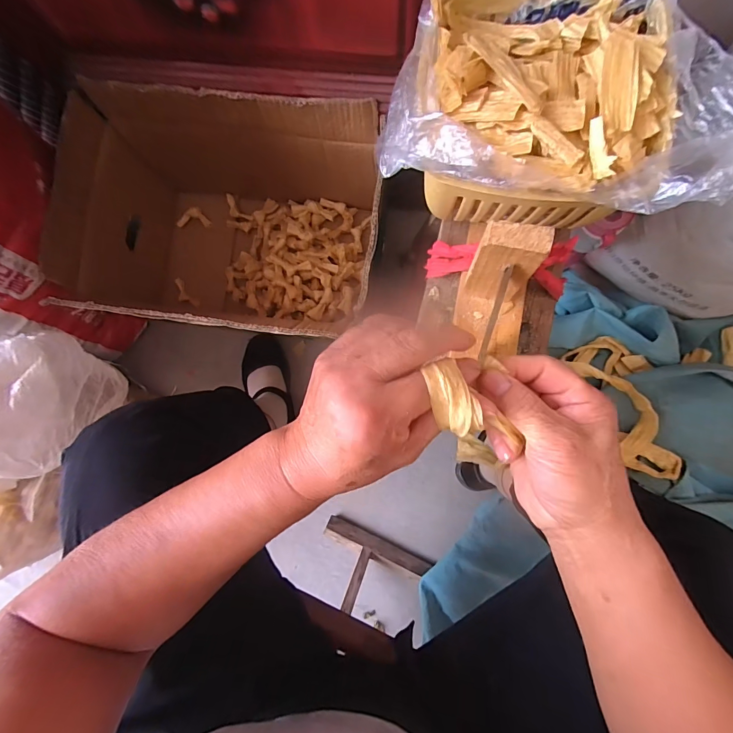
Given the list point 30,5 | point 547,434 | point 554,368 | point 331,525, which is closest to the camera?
point 547,434

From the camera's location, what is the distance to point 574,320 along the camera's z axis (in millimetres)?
629

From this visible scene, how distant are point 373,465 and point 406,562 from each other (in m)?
0.557

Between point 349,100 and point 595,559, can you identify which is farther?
point 349,100

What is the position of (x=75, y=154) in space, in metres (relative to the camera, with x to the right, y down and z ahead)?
(-0.415, -0.304, 0.527)

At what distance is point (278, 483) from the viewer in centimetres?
21.8

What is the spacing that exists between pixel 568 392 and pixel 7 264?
2.073ft

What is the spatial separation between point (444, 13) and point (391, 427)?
33.8cm

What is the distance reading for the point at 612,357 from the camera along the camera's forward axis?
0.656 m

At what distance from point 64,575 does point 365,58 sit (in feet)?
1.823

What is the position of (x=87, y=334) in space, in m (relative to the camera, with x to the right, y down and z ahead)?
(-0.497, -0.057, 0.657)

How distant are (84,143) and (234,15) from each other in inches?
12.05

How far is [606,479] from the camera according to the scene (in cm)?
20.4

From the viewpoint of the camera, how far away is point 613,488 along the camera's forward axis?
20.5cm

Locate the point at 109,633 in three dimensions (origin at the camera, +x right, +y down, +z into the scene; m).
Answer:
(-0.151, 0.158, 0.218)

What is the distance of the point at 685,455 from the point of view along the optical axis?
590 millimetres

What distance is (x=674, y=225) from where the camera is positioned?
488 mm

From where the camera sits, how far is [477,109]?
0.914 ft

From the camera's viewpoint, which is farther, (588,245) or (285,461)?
(588,245)

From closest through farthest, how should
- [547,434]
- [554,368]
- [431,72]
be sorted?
[547,434] → [554,368] → [431,72]

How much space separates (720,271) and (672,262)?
0.054 m

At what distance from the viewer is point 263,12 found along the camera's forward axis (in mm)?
392

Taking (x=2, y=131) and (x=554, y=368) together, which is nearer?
(x=554, y=368)
